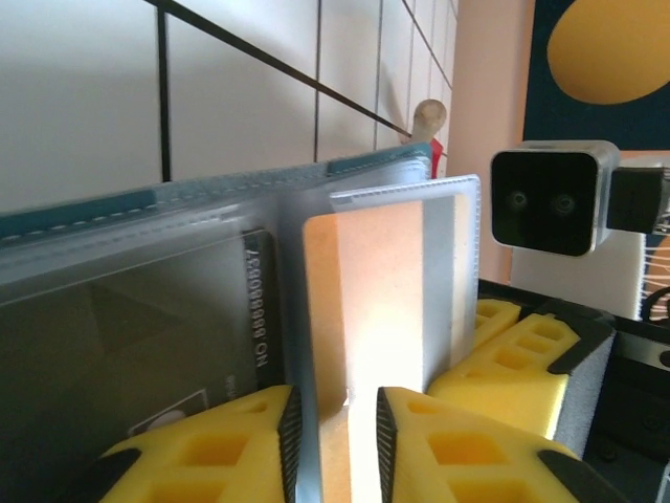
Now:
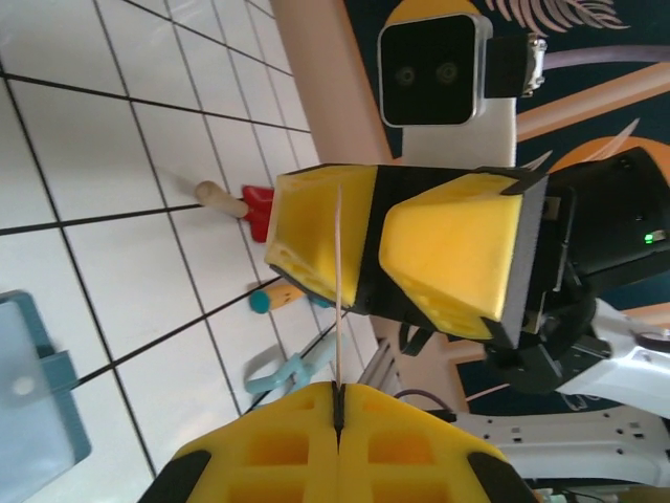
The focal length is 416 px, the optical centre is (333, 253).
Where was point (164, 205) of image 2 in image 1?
[375, 111]
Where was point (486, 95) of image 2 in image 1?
moved
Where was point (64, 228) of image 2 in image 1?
[318, 93]
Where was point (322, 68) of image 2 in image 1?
[484, 24]
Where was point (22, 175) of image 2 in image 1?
[307, 0]
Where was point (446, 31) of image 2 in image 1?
moved
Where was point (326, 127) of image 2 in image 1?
[462, 90]
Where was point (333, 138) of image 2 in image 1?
[465, 105]
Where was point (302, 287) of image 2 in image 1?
moved
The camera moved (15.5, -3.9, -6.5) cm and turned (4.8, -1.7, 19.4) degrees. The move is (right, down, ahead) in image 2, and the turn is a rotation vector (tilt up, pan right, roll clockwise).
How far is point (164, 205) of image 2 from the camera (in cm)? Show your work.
In image 1: (375, 111)
Lens distortion: small
Corrected for the turn = (375, 111) rotated by (-4.8, 1.7, -19.4) degrees = (343, 140)
Parallax in x = 343 - 164 = 179 px
Pixels from centre = 343 - 333 = 10 px
Depth = (focal length · move right - pixels from centre · move ahead) / parallax = (416 · 15.5 - 10 · (-6.5)) / 179 = (6448 - (-65)) / 179 = 6513 / 179 = 36.4 cm
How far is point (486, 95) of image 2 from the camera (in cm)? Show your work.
In image 1: it moved, so can't triangulate
Depth by eye ≈ 16.4 cm
